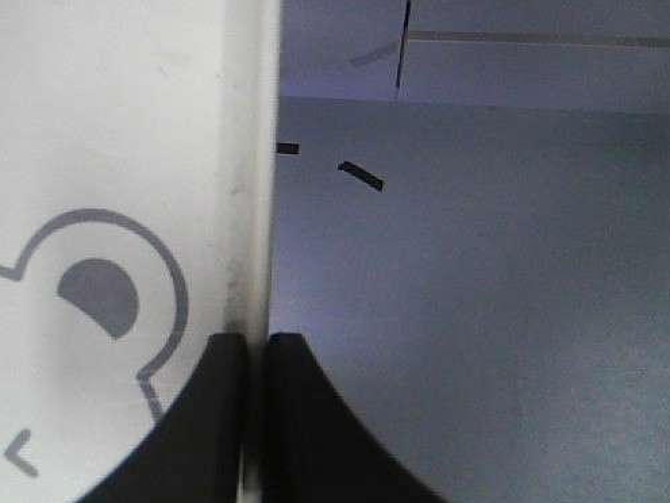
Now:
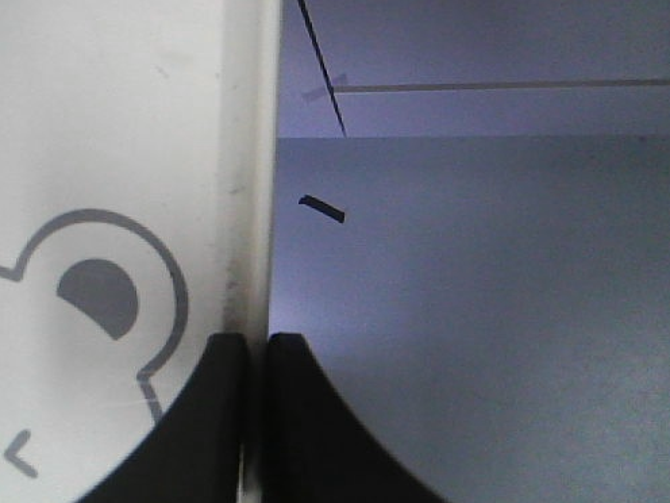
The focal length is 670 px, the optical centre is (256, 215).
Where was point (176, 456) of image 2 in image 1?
on the gripper
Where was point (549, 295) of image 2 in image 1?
[586, 275]
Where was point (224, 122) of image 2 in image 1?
moved
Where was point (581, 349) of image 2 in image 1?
[615, 331]
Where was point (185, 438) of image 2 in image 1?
on the gripper
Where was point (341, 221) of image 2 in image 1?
[379, 189]
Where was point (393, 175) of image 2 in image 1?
[436, 145]
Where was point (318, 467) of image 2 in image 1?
on the gripper
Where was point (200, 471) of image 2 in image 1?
on the gripper
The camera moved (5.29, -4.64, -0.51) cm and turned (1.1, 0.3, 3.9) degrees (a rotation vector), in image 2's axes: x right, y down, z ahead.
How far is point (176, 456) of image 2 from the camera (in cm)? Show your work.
Match in image 1: it moves with the camera, so can't triangulate
Depth ≈ 7.8 cm
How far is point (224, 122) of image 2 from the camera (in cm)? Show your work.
Match in image 1: it moved, so can't triangulate
Depth ≈ 13.9 cm
